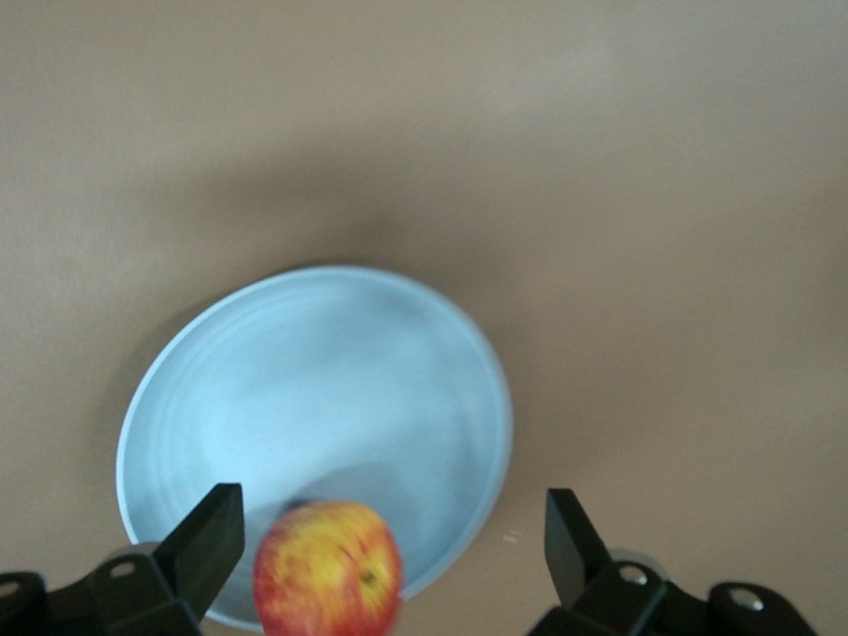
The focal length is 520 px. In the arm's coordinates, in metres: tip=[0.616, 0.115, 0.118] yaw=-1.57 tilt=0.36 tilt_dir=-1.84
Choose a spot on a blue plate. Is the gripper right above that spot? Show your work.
Blue plate: pixel (318, 384)
Going straight down, the gripper lands at: (332, 402)
Offset right in the picture: about -0.006 m
Offset up in the picture: about 0.011 m
Picture right, in the arm's axes = (cos(yaw), sin(yaw)) = (cos(-1.57), sin(-1.57)) = (0.001, -1.000)
Picture up, in the arm's axes = (-sin(yaw), cos(yaw)) = (1.000, 0.001)
Move = offset right * picture right + offset up * picture up = -0.006 * (0.001, -1.000) + 0.011 * (1.000, 0.001) = (0.011, 0.006) m
New position = tip + move = (0.616, 0.115) + (0.011, 0.006) = (0.627, 0.121) m
Distance to move = sqrt(0.011^2 + 0.006^2) = 0.013 m
Lined up (within 0.02 m)? 0.013 < 0.02, so yes
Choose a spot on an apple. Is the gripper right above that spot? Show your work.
Apple: pixel (329, 573)
Going straight down, the gripper lands at: (332, 402)
Offset right in the picture: about -0.013 m
Offset up in the picture: about -0.068 m
Picture right, in the arm's axes = (cos(yaw), sin(yaw)) = (cos(-1.57), sin(-1.57)) = (0.001, -1.000)
Picture up, in the arm's axes = (-sin(yaw), cos(yaw)) = (1.000, 0.001)
Move = offset right * picture right + offset up * picture up = -0.013 * (0.001, -1.000) + (-0.068) * (1.000, 0.001) = (-0.068, 0.013) m
New position = tip + move = (0.616, 0.115) + (-0.068, 0.013) = (0.548, 0.128) m
Distance to move = sqrt((-0.068)^2 + 0.013^2) = 0.069 m
Lined up (within 0.02 m)? 0.069 >= 0.02, so no
